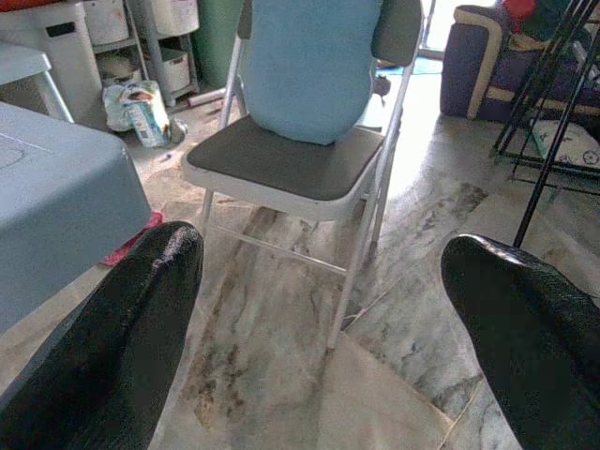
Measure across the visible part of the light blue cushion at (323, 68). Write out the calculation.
Actual size ≈ 26.4 cm
Edge pixels: (247, 59), (369, 74)
Size in the image = √((369 − 247)² + (74 − 59)²) = 123 px
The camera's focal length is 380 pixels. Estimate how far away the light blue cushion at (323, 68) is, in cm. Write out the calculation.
Distance = focal length × actual size / size in the image = 380 × 26.4 / 123 = 81.6 cm
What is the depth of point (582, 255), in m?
1.163
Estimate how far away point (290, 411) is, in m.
0.785
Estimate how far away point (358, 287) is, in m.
1.031
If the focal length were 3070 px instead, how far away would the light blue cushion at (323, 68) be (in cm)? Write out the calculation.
Distance = focal length × actual size / size in the image = 3070 × 26.4 / 123 = 658.9 cm
